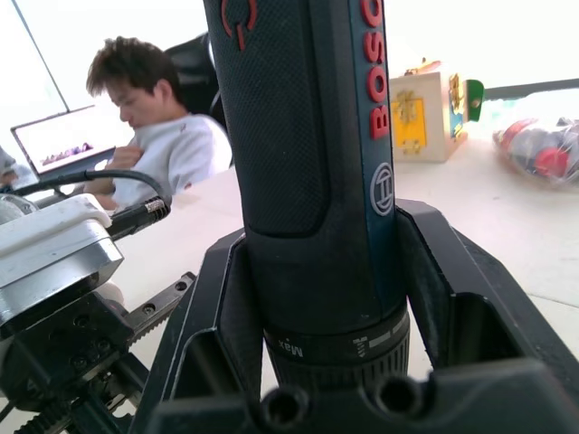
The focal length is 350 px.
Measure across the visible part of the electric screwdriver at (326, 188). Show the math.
True size: about 3.2 cm
Edges: (241, 196), (394, 183)
Size in pixels = sqrt((394 - 241)^2 + (196 - 183)^2) = 154 px
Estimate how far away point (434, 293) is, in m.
0.063
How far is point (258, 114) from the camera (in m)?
0.067
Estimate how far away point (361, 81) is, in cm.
6.5
